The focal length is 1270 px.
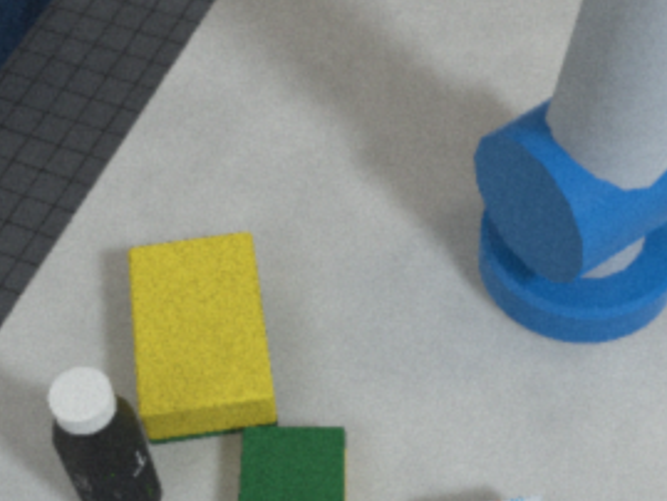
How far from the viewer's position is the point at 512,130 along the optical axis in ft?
2.207

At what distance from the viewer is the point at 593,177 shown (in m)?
0.652

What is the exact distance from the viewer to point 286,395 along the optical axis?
734 mm

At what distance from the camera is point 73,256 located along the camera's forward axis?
2.618 feet

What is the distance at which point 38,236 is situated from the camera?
1921 mm

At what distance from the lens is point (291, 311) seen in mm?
768

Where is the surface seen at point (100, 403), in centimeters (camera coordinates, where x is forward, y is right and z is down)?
(60.2, -11.1, 7.3)

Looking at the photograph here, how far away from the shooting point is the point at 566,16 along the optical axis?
0.902 meters

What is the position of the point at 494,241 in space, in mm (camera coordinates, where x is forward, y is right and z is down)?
(749, 95, -5)

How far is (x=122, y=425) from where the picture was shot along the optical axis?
2.042ft

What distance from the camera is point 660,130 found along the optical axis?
616mm
